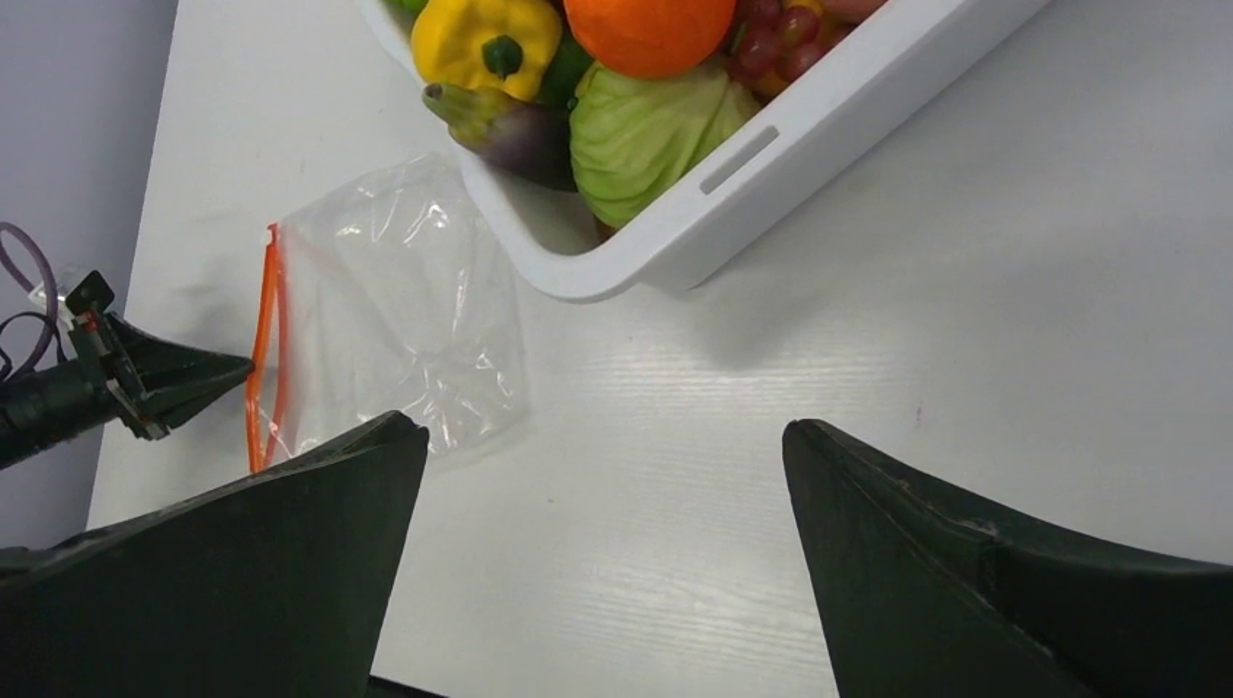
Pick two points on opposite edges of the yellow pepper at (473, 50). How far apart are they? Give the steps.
Real size: about 7.5 cm
Endpoints: (412, 50), (556, 50)
Apparent size = 556 - 412 = 144 px
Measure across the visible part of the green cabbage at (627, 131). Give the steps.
Real size: about 8.1 cm
Endpoints: (575, 176), (708, 63)
Apparent size = sqrt((708 - 575)^2 + (176 - 63)^2) = 175 px
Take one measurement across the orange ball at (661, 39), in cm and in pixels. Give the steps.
Real size: about 6.0 cm
Endpoints: (576, 39), (723, 39)
Apparent size = 723 - 576 = 147 px
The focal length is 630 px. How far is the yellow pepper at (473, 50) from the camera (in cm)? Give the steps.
Depth = focal length * real size / apparent size = 630 * 7.5 / 144 = 32.8 cm
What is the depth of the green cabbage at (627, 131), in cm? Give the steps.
Depth = focal length * real size / apparent size = 630 * 8.1 / 175 = 29.2 cm
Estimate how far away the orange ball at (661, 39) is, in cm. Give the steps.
Depth = focal length * real size / apparent size = 630 * 6.0 / 147 = 25.7 cm
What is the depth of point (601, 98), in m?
0.29
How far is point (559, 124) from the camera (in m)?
0.32
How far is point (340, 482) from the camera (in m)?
0.10
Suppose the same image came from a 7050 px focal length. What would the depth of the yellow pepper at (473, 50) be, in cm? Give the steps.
Depth = focal length * real size / apparent size = 7050 * 7.5 / 144 = 367.2 cm
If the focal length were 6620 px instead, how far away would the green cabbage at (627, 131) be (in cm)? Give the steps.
Depth = focal length * real size / apparent size = 6620 * 8.1 / 175 = 306.4 cm
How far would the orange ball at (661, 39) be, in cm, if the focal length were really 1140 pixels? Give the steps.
Depth = focal length * real size / apparent size = 1140 * 6.0 / 147 = 46.5 cm
